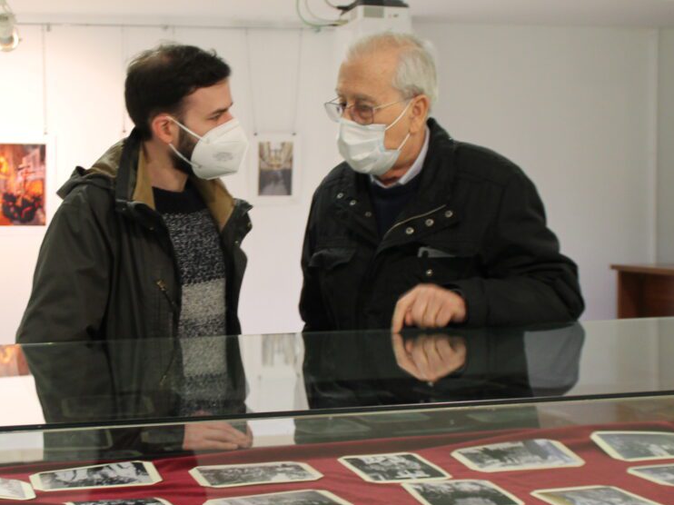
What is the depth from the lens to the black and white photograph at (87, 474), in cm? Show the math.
Edge pixels: (29, 480), (158, 472)
Real span across the view ≈ 15.3 cm
Span in the image = √((158 − 29)² + (480 − 472)²) = 129 px
Focal length ≈ 1010 px
Distance = focal length × real span ÷ span in the image = 1010 × 15.3 ÷ 129 = 119.8 cm
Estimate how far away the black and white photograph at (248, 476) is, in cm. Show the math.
Edge pixels: (193, 478), (318, 470)
Real span across the view ≈ 15.6 cm
Span in the image = √((318 − 193)² + (478 − 470)²) = 125 px
Distance = focal length × real span ÷ span in the image = 1010 × 15.6 ÷ 125 = 126.0 cm
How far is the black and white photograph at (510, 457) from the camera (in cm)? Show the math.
Edge pixels: (456, 459), (573, 452)
Real span across the view ≈ 16.1 cm
Span in the image = √((573 − 456)² + (459 − 452)²) = 117 px
Distance = focal length × real span ÷ span in the image = 1010 × 16.1 ÷ 117 = 139.0 cm
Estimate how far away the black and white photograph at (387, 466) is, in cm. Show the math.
Edge pixels: (338, 458), (450, 478)
Real span across the view ≈ 15.0 cm
Span in the image = √((450 − 338)² + (478 − 458)²) = 114 px
Distance = focal length × real span ÷ span in the image = 1010 × 15.0 ÷ 114 = 132.9 cm
